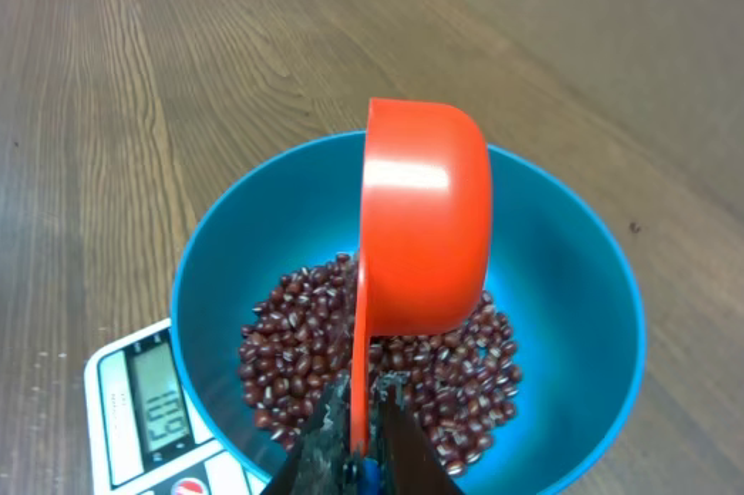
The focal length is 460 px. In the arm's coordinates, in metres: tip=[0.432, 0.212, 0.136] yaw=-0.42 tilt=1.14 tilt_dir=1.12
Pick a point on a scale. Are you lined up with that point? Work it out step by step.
Scale: pixel (157, 453)
Where the gripper would land if lowered vertically: (372, 406)
Error right in the picture: about -0.088 m
Error up in the picture: about 0.024 m (measured in the arm's xy plane; from this camera angle, the point appears below the landing spot)
Picture right, in the arm's axes = (cos(yaw), sin(yaw)) = (cos(-0.42), sin(-0.42)) = (0.913, -0.408)
Picture up, in the arm's axes = (-sin(yaw), cos(yaw)) = (0.408, 0.913)
Move = error right * picture right + error up * picture up = -0.088 * (0.913, -0.408) + 0.024 * (0.408, 0.913) = (-0.071, 0.058) m
Target = tip + move = (0.432, 0.212) + (-0.071, 0.058) = (0.361, 0.270) m
Distance to move = sqrt((-0.071)^2 + 0.058^2) = 0.092 m
Lined up (within 0.02 m)? 0.092 >= 0.02, so no
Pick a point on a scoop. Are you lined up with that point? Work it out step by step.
Scoop: pixel (426, 182)
Where the gripper would land if lowered vertically: (372, 406)
Error right in the picture: about 0.009 m
Error up in the picture: about 0.036 m
Picture right, in the arm's axes = (cos(yaw), sin(yaw)) = (cos(-0.42), sin(-0.42)) = (0.913, -0.408)
Picture up, in the arm's axes = (-sin(yaw), cos(yaw)) = (0.408, 0.913)
Move = error right * picture right + error up * picture up = 0.009 * (0.913, -0.408) + 0.036 * (0.408, 0.913) = (0.023, 0.029) m
Target = tip + move = (0.432, 0.212) + (0.023, 0.029) = (0.455, 0.241) m
Distance to move = sqrt(0.023^2 + 0.029^2) = 0.037 m
Lined up (within 0.02 m)? 0.037 >= 0.02, so no
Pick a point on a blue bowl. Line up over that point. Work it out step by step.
Blue bowl: pixel (280, 222)
Where the gripper would land if lowered vertically: (372, 406)
Error right in the picture: about -0.040 m
Error up in the picture: about 0.114 m
Picture right, in the arm's axes = (cos(yaw), sin(yaw)) = (cos(-0.42), sin(-0.42)) = (0.913, -0.408)
Picture up, in the arm's axes = (-sin(yaw), cos(yaw)) = (0.408, 0.913)
Move = error right * picture right + error up * picture up = -0.040 * (0.913, -0.408) + 0.114 * (0.408, 0.913) = (0.010, 0.120) m
Target = tip + move = (0.432, 0.212) + (0.010, 0.120) = (0.442, 0.332) m
Distance to move = sqrt(0.010^2 + 0.120^2) = 0.120 m
Lined up before the move (within 0.02 m)? 0.120 >= 0.02, so no
